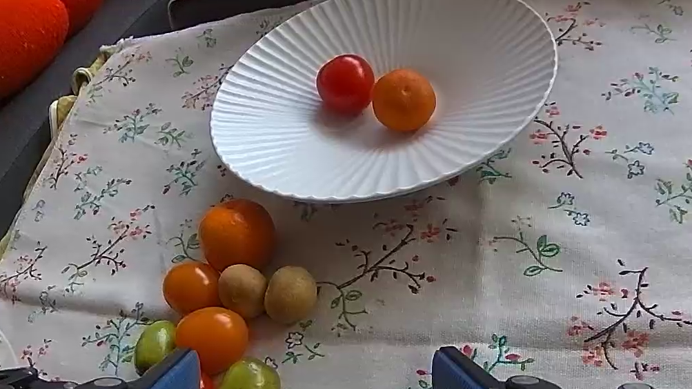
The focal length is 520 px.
Input: Using the orange pumpkin cushion at column 21, row 25 as the baseline, is the floral cloth at column 672, row 230 farther from the camera or closer to it?
Output: closer
Input: Which way does the small red tomato at column 346, row 78 need to move relative to the camera to reach the floral cloth at column 672, row 230, farther or closer?
Output: closer
Input: to bring the white ribbed plate at column 484, row 50 to the floral cloth at column 672, row 230, closer to camera or farther from camera?
Output: closer
Input: To reach the orange pumpkin cushion at column 21, row 25, which vertical direction in the picture must the small orange fruit at column 404, row 99 travel?
Output: up
Input: Relative to where the small orange fruit at column 404, row 99 is, is the orange pumpkin cushion at column 21, row 25 closer to the lens or farther from it?
Output: farther
Input: With the gripper camera view in mind, would the small orange fruit at column 404, row 99 be narrower than 0.089 m?
Output: yes
